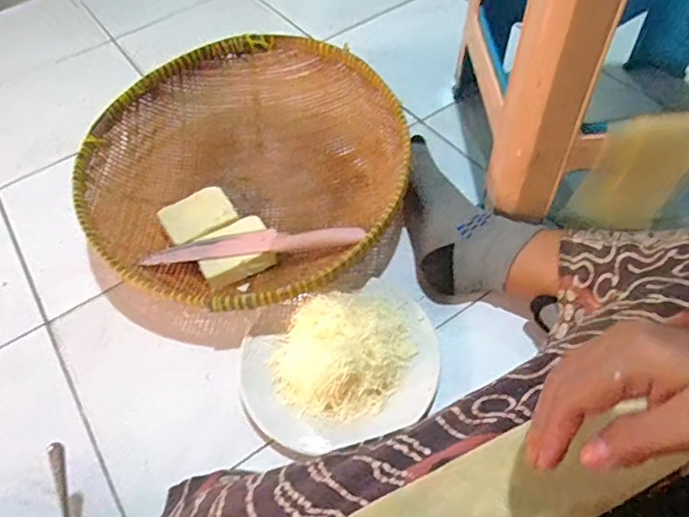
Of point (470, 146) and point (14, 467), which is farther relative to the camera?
point (470, 146)

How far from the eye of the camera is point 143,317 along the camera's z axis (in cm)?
69.3

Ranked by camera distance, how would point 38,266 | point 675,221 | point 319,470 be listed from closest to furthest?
point 319,470, point 675,221, point 38,266

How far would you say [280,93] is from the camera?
0.867 metres

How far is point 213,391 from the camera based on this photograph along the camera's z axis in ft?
2.047

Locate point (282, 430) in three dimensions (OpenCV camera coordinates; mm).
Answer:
(-64, 178, 569)

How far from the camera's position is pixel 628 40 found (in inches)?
32.95

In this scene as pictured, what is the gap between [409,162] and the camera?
2.209 feet

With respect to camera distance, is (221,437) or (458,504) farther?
(221,437)

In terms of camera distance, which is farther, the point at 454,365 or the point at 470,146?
the point at 470,146

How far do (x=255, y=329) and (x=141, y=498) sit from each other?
0.212 metres

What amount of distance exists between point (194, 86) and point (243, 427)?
532mm

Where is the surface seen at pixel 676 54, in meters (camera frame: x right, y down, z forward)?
(0.501, -0.308, 0.829)

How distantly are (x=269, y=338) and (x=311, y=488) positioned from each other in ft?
0.934

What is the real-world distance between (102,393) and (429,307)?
0.394m

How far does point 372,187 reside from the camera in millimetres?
750

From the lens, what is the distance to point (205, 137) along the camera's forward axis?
2.806ft

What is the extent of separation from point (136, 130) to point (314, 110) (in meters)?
0.268

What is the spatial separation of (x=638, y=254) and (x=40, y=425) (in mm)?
657

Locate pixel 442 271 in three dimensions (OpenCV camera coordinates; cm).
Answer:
(11.8, 1.6, 65.8)

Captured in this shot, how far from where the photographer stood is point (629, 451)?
0.258 m

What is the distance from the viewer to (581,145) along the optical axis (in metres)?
0.606

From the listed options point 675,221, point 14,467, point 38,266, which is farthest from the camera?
point 38,266
